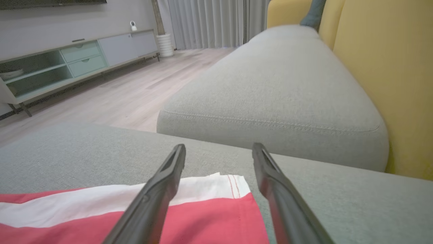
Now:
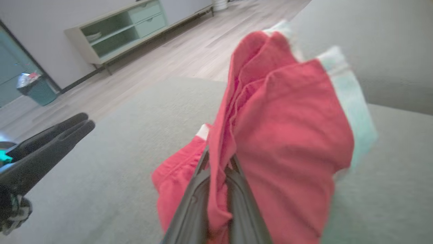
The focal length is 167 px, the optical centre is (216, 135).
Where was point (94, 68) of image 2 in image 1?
[11, 109]
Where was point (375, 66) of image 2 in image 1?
[269, 109]
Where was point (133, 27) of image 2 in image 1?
[65, 67]
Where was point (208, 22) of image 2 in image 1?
[153, 65]
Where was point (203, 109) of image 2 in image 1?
[50, 170]
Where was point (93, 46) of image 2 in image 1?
[9, 85]
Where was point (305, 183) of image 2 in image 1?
out of view
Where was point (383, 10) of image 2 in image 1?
[284, 58]
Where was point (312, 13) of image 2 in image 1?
[227, 60]
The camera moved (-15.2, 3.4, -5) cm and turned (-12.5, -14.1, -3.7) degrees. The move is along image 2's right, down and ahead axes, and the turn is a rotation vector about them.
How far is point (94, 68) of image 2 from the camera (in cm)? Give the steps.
Same point in image 1: (11, 109)
Lens distortion: too large to triangulate
Depth: about 192.0 cm
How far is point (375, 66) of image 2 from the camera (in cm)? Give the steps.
Same point in image 1: (269, 109)
Lens distortion: too large to triangulate
Depth: about 35.7 cm
